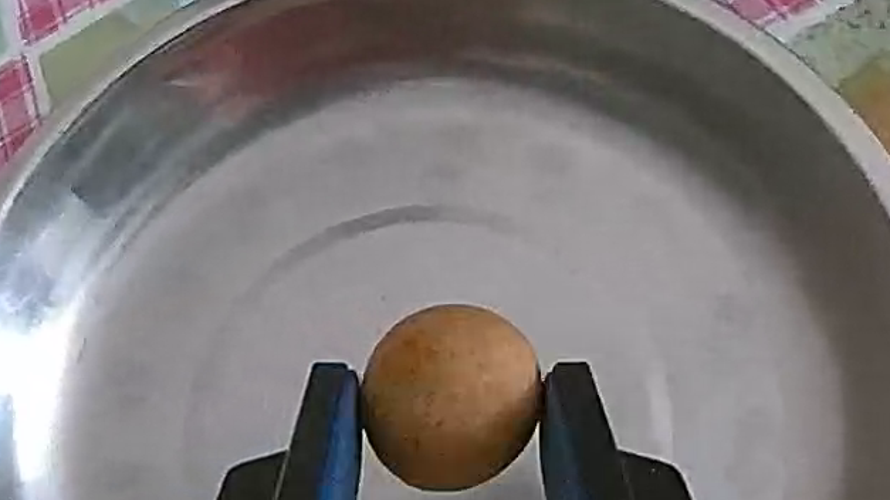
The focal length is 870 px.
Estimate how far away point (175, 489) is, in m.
0.19
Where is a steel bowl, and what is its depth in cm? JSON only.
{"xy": [551, 135], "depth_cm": 21.6}
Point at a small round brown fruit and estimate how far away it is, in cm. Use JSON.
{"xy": [447, 372], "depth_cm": 11.5}
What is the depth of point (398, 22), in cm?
22.0
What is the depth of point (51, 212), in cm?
20.4
